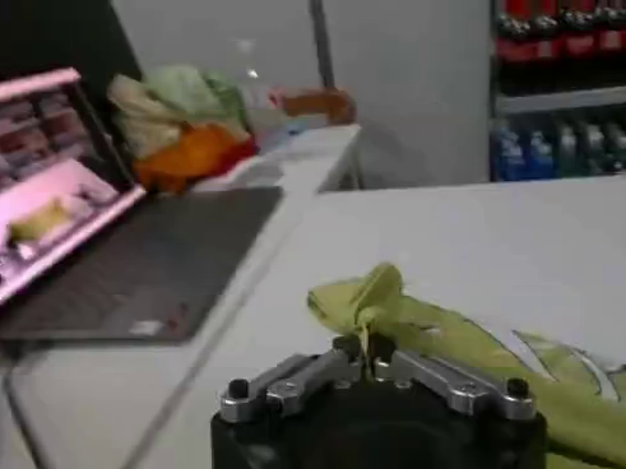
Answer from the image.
How far back from the lens is the spot at (295, 312)? No need to be exact. Tell me briefly.
Answer:
It's about 42 cm away.
The spot at (464, 209): less than 30 cm from camera?
Answer:
nope
Say whether the spot at (360, 92) sits closer to the lens than the spot at (324, 148) does.
Answer:
nope
